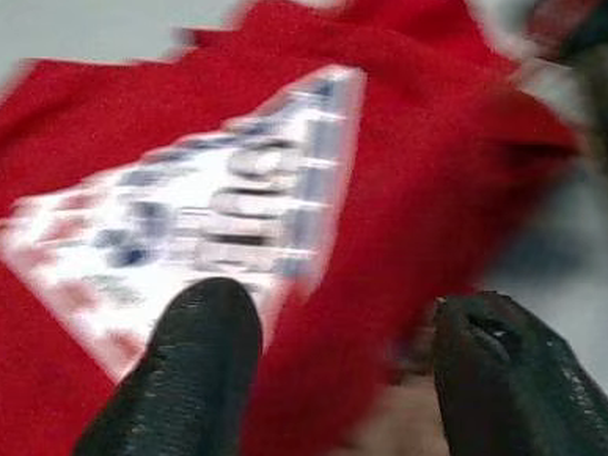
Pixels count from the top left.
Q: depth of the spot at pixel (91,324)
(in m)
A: ~0.323 m.
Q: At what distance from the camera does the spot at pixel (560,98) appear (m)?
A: ~0.395 m.
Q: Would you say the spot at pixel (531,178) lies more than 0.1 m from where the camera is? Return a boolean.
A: True
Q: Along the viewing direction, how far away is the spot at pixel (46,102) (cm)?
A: ~50.3 cm.
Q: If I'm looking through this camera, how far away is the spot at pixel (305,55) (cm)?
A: ~42.5 cm.
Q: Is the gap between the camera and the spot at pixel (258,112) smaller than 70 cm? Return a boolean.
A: True
